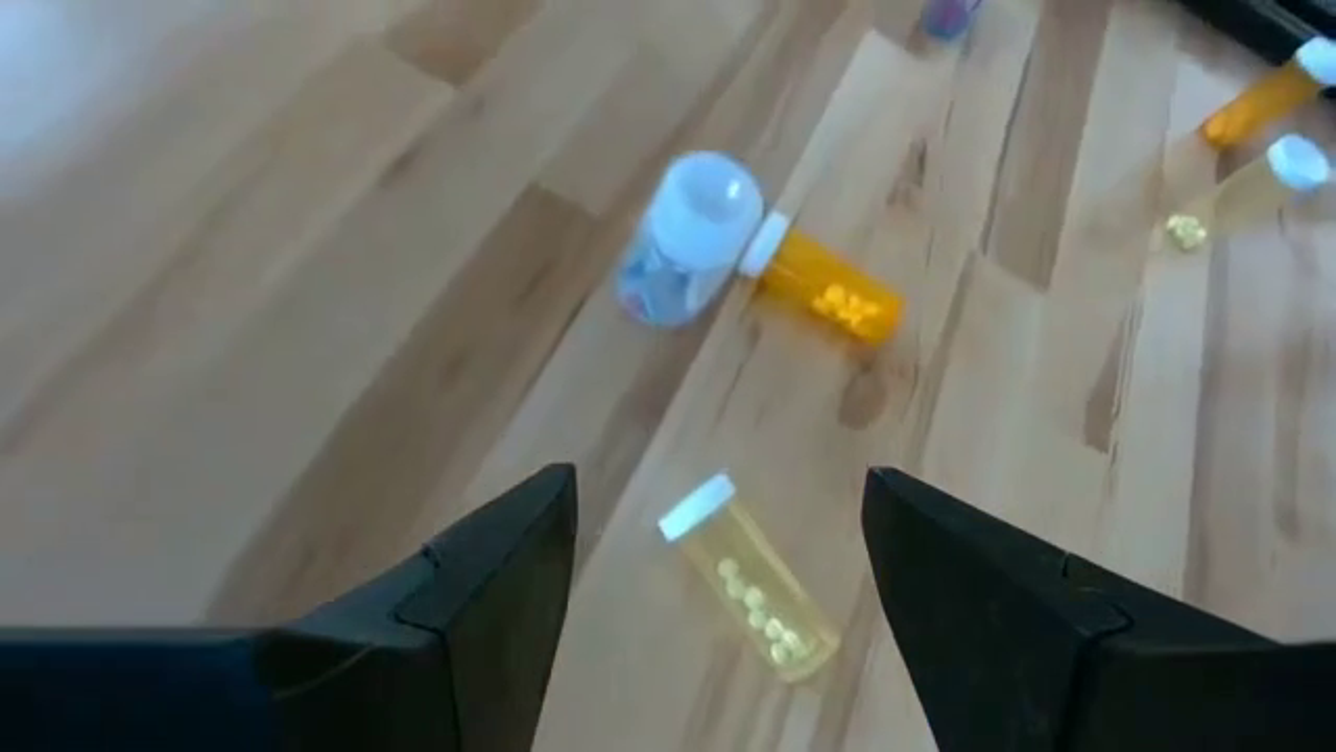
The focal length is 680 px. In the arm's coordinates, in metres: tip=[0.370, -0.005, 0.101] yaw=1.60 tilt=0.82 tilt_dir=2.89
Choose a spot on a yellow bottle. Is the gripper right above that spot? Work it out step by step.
Yellow bottle: pixel (706, 523)
Where the gripper would land: (604, 590)
Gap right in the picture ≈ 0.034 m
Gap up in the picture ≈ 0.023 m
Picture right, in the arm's axes = (cos(yaw), sin(yaw)) = (cos(1.60), sin(1.60)) = (-0.029, 1.000)
Picture up, in the arm's axes = (-sin(yaw), cos(yaw)) = (-1.000, -0.029)
Move = gap right × picture right + gap up × picture up = 0.034 × (-0.029, 1.000) + 0.023 × (-1.000, -0.029) = (-0.024, 0.033) m
Goal = tip + move = (0.370, -0.005) + (-0.024, 0.033) = (0.346, 0.028) m
Distance to move = √((-0.024)² + 0.033²) = 0.041 m
Lined up (within 0.02 m)? 0.041 ≥ 0.02, so no
